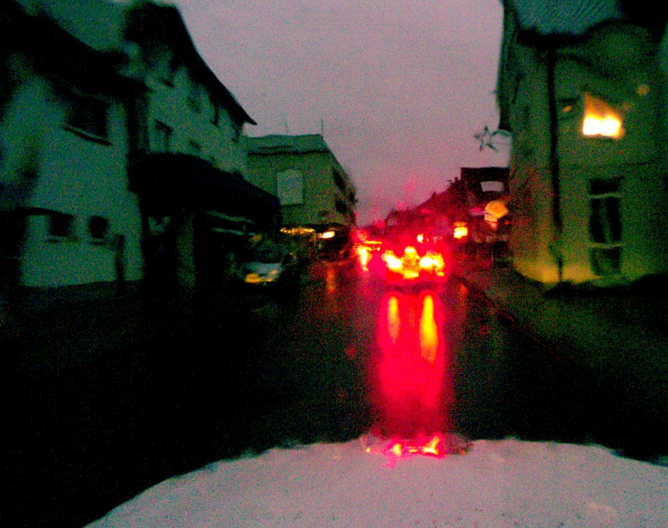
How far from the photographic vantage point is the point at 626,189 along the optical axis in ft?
41.2

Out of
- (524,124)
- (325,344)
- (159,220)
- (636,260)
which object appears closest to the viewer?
(325,344)

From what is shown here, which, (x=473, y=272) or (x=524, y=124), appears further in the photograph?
(x=473, y=272)

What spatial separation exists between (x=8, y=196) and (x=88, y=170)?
9.53ft

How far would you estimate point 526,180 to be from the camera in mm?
15256

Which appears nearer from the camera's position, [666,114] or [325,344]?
[325,344]

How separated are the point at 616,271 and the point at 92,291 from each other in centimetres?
1492

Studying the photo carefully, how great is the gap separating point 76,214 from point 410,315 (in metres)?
10.3

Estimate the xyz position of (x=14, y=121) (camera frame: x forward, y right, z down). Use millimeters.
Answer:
(13979, -7507, -3421)

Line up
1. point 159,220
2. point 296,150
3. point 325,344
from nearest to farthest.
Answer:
point 325,344 < point 159,220 < point 296,150

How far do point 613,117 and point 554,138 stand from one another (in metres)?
1.74

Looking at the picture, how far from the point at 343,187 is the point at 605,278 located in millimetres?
58988

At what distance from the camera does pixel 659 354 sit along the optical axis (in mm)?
5832

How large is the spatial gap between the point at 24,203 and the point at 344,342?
10.1 meters

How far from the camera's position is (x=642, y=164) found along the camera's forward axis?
40.9 ft

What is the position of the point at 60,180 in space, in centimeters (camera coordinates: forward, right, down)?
(1544, -716, -225)

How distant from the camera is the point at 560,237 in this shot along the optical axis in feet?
42.9

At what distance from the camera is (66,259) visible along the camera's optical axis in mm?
15607

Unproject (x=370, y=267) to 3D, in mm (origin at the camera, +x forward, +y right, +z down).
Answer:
(17719, 1374, 120)

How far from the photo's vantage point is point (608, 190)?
1300 centimetres

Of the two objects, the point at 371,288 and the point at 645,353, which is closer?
the point at 645,353

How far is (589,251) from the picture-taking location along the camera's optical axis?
1293 centimetres

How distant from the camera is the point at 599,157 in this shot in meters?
12.7
